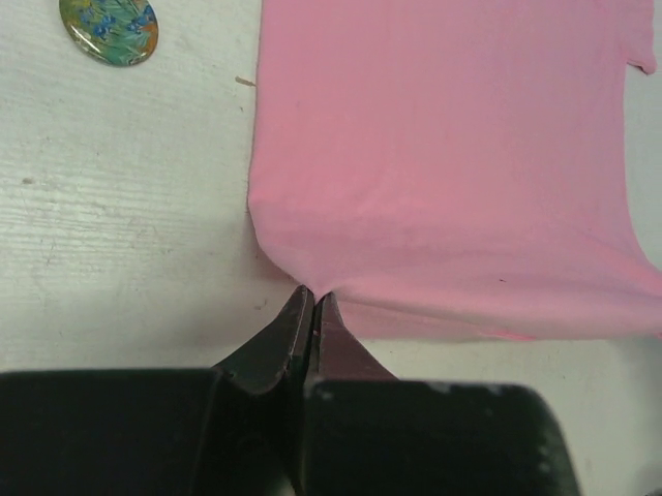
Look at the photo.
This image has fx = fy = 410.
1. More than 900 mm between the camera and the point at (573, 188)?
Nope.
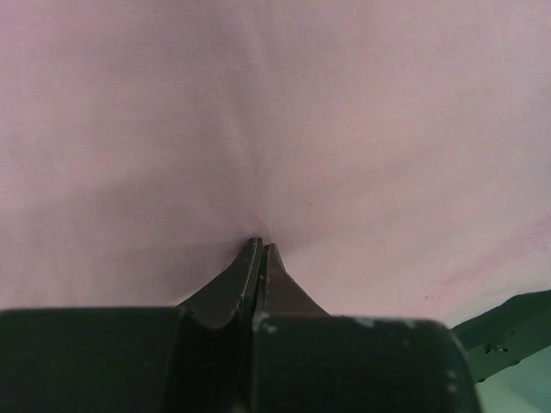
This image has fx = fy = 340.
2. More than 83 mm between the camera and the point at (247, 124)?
Yep.
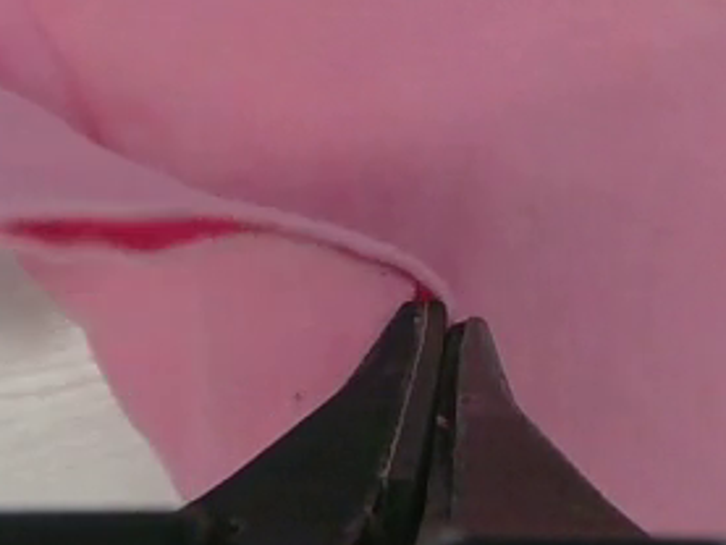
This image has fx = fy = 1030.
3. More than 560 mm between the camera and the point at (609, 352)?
Nope.
